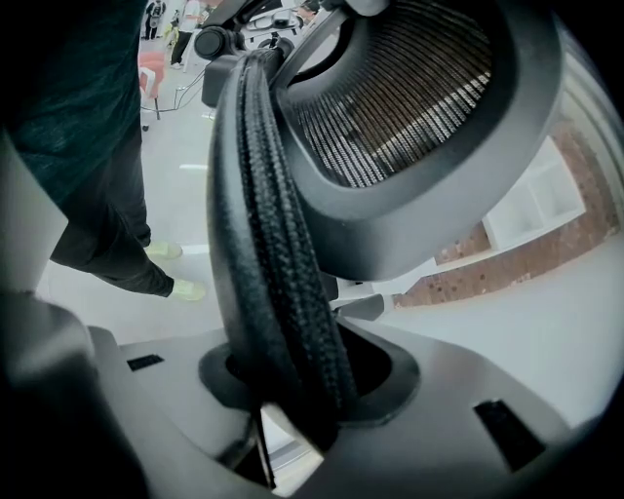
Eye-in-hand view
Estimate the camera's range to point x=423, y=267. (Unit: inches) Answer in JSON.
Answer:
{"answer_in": 34.4}
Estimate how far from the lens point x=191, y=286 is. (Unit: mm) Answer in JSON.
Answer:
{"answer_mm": 742}
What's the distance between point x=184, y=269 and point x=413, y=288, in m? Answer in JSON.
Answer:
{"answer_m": 1.776}
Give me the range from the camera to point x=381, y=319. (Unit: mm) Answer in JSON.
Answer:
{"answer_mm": 1113}
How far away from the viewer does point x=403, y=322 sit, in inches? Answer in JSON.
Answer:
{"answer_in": 36.0}
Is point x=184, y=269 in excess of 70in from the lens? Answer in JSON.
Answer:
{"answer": false}
